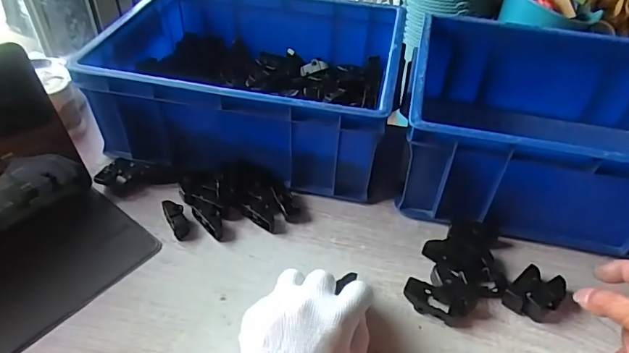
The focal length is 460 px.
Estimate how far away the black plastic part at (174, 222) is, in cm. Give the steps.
Edges: (166, 200), (182, 240)
Actual size ≈ 4.6 cm
Size in the image = √((182 − 166)² + (240 − 200)²) = 43 px
Distance from the camera = focal length × actual size / size in the image = 460 × 4.6 / 43 = 49.2 cm
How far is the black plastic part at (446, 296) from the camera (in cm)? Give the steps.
Edges: (403, 288), (475, 306)
Actual size ≈ 6.9 cm
Size in the image = √((475 − 403)² + (306 − 288)²) = 74 px
Distance from the camera = focal length × actual size / size in the image = 460 × 6.9 / 74 = 42.9 cm
